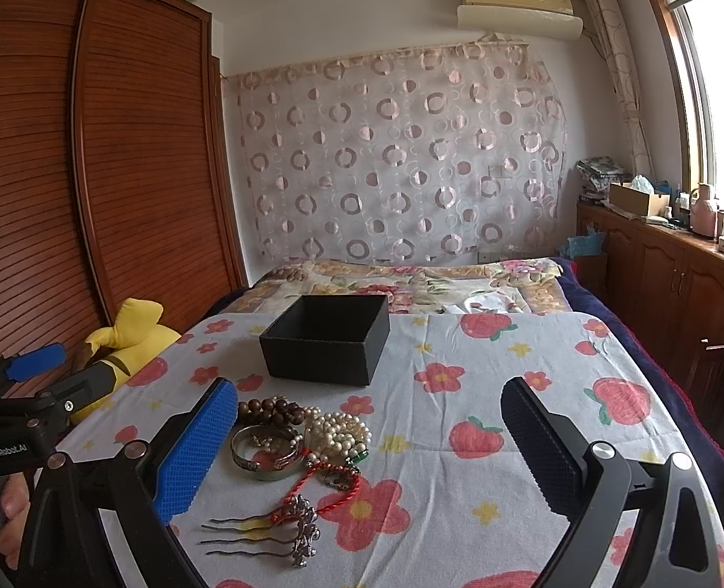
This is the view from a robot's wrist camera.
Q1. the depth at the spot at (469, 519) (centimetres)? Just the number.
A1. 18.3

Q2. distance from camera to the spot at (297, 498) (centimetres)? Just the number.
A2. 21.5

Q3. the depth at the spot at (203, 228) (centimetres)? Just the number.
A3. 123.3

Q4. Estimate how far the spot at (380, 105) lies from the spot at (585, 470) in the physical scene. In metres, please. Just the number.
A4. 2.222

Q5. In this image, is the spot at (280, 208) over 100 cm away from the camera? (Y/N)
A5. Y

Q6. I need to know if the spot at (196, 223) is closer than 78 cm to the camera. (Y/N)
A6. N

